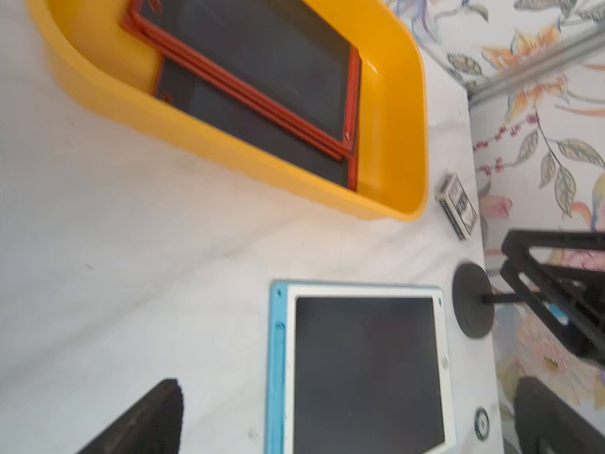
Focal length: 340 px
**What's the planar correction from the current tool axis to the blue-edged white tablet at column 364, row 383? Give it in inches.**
right 0.5 / down 8.9

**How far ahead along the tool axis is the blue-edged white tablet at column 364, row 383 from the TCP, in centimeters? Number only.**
17.6

